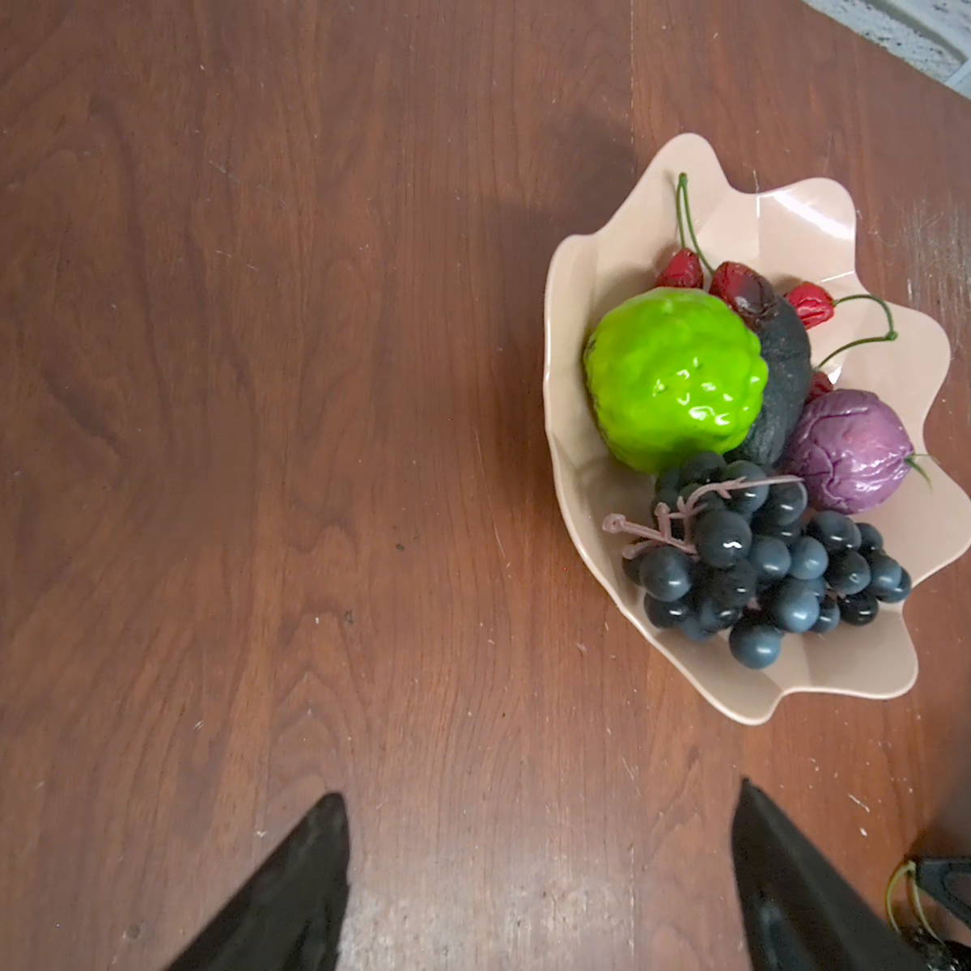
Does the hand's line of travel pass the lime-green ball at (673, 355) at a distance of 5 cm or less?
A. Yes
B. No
B
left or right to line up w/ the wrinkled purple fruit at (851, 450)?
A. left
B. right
B
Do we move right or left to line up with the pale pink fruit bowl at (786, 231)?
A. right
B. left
A
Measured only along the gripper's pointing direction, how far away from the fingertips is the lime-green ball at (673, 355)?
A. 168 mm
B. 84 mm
A
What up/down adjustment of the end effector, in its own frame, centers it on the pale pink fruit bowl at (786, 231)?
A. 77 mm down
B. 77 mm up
B
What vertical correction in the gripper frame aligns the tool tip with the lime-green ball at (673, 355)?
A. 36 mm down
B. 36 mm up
B
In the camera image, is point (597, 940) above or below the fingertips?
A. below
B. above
A
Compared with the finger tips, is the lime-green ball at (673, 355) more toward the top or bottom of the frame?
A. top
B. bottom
A
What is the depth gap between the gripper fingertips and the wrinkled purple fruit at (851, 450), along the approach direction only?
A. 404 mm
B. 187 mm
B
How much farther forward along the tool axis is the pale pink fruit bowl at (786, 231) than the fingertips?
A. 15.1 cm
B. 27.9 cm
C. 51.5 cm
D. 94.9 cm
B
